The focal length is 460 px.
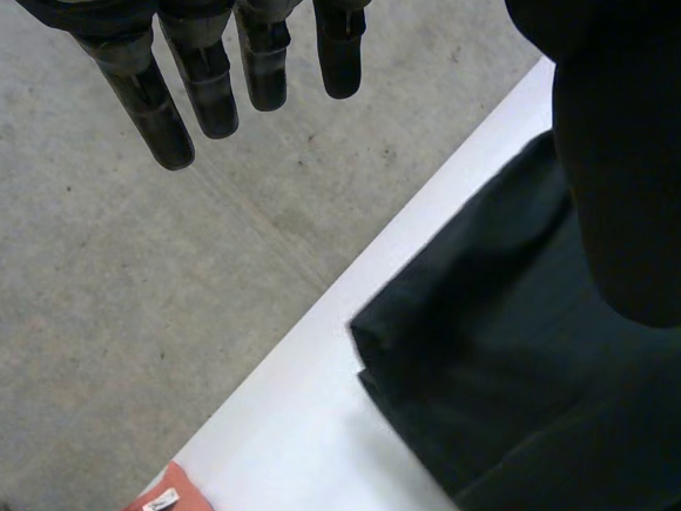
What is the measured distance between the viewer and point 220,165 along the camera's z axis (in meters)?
0.61

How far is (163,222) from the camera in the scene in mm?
589

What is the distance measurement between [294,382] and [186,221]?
262mm

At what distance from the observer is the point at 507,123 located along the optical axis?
24.51 inches

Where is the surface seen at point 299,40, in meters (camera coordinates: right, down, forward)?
(-0.056, -0.302, 0.653)

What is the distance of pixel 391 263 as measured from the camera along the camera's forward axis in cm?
52.9

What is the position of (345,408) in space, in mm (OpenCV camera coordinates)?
(4, 117, 350)

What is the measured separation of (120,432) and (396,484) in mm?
448

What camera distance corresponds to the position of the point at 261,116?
2.074 feet

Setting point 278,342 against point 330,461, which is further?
point 278,342

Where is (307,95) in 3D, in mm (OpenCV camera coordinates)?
(-47, -225, 655)

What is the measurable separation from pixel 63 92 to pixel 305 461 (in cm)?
50.8

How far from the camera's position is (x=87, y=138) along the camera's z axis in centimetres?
56.2

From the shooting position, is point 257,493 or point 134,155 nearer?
point 257,493

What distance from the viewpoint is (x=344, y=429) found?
1.079ft

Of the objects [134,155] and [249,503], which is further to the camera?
[134,155]

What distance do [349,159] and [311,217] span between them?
104 mm

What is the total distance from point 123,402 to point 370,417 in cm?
38.9

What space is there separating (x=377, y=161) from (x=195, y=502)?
1.627ft

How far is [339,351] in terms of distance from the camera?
0.44m

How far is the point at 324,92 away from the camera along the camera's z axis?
0.66m
